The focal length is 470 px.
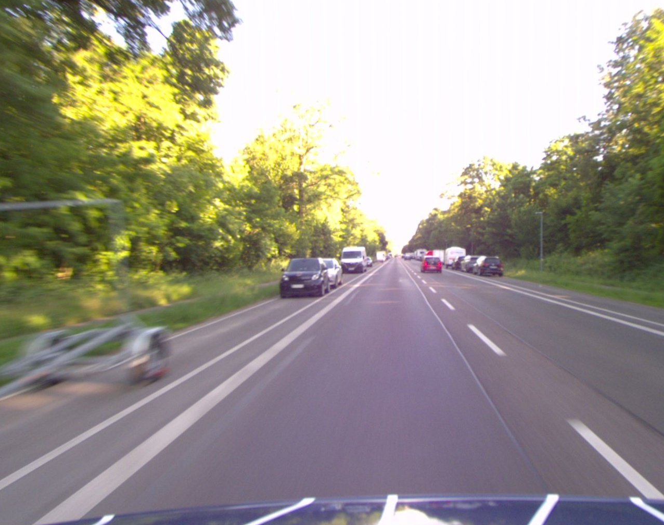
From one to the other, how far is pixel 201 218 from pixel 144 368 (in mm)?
19712

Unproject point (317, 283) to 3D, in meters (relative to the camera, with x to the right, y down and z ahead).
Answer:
(-0.48, 0.78, 18.29)

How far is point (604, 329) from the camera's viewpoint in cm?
998

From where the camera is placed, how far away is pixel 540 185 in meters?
56.4

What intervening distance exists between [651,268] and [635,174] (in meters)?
9.02

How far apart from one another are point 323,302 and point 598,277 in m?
20.5

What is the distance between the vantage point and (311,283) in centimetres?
1825

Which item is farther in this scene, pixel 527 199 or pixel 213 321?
pixel 527 199

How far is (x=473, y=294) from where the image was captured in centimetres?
1843

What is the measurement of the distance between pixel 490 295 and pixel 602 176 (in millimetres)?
31884

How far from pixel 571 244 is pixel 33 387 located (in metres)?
43.4

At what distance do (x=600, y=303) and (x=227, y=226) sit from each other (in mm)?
19754

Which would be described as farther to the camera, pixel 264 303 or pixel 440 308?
pixel 264 303

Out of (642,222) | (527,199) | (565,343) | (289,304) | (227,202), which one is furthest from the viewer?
(527,199)

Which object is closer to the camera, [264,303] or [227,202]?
[264,303]

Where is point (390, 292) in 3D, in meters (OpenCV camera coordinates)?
(2.52, 1.29, 19.83)

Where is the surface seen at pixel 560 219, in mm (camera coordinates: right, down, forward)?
(21712, -4107, 42609)

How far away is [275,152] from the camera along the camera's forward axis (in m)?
50.4

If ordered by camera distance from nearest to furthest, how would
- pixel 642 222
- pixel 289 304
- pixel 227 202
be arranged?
pixel 289 304 < pixel 642 222 < pixel 227 202

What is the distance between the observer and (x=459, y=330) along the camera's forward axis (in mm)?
9969

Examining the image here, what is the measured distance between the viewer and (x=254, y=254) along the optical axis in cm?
3699

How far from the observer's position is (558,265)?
3562 cm

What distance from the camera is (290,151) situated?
55.3 m
